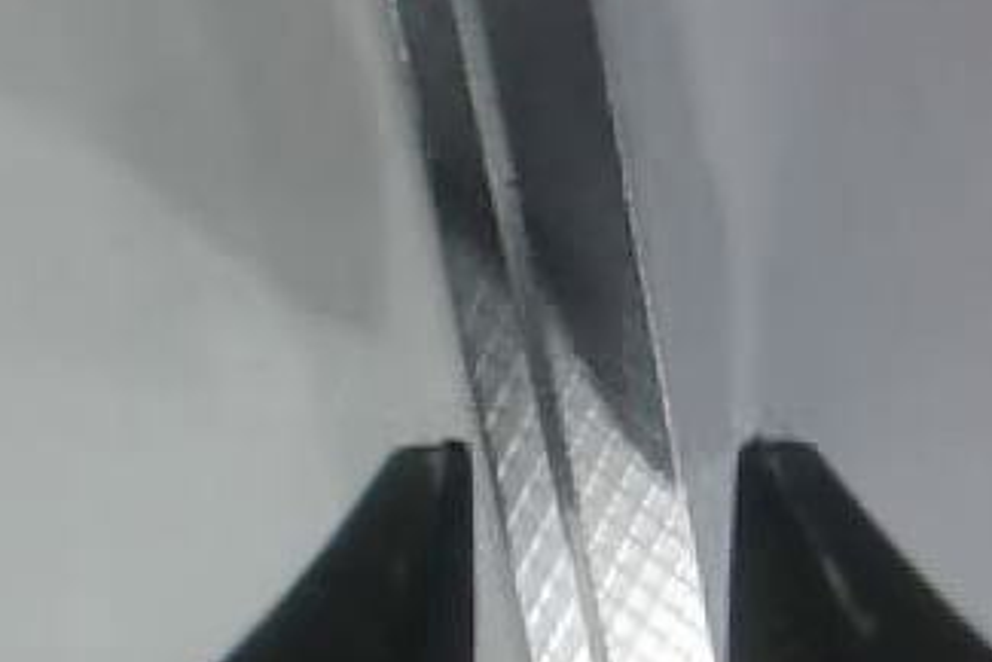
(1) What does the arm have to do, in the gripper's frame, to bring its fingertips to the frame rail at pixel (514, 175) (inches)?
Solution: Reaching the frame rail at pixel (514, 175) means the fingers travel 0.3 inches left, 1.1 inches up and 0.8 inches forward.
